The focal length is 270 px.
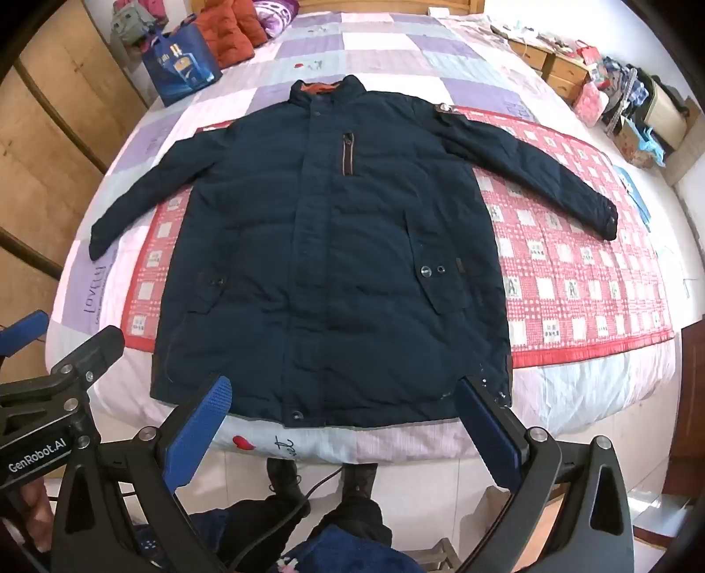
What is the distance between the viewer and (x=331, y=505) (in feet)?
2.361

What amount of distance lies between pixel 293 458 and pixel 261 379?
143 millimetres

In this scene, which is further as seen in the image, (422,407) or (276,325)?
(276,325)

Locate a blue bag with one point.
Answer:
(180, 66)

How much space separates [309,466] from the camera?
2.546 feet

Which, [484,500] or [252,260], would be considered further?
[484,500]

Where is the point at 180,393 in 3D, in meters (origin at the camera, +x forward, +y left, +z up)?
(0.355, 0.263, -0.153)

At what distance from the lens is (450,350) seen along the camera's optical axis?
0.358 metres

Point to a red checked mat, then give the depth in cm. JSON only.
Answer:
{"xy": [573, 273], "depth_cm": 40.3}

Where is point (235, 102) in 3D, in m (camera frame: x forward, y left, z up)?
(0.699, 0.382, 0.670)

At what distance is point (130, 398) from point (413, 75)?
119.4 centimetres

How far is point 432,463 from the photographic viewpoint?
73.2cm

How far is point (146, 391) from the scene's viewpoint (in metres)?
0.395

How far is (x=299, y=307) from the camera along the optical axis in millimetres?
397

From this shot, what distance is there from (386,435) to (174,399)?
337mm

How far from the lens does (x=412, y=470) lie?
0.731 m

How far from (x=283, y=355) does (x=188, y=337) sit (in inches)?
6.68

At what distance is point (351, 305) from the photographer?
0.391m

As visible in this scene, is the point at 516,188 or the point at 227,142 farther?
the point at 227,142
